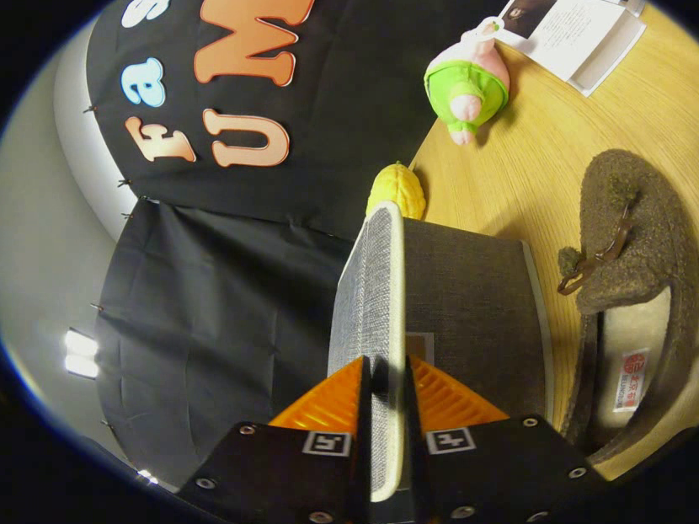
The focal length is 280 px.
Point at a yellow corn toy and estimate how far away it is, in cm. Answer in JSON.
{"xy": [397, 190], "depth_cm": 54.2}
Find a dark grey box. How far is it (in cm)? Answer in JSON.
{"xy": [472, 308], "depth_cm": 20.3}
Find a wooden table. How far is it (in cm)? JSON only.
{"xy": [552, 157], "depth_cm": 24.5}
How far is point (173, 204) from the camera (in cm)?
106.2
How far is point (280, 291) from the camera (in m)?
1.013
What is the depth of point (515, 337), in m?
0.204
